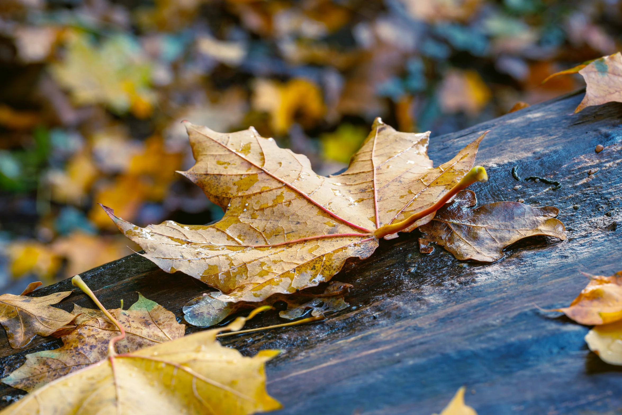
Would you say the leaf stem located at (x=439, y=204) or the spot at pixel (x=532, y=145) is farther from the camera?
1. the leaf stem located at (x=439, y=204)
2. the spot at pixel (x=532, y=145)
2
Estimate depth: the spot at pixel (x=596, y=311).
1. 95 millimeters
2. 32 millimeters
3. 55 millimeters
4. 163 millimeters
4
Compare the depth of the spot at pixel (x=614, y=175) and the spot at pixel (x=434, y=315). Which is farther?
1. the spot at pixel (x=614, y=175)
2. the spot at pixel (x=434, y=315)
1
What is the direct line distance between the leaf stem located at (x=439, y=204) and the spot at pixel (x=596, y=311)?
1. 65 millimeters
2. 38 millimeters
1
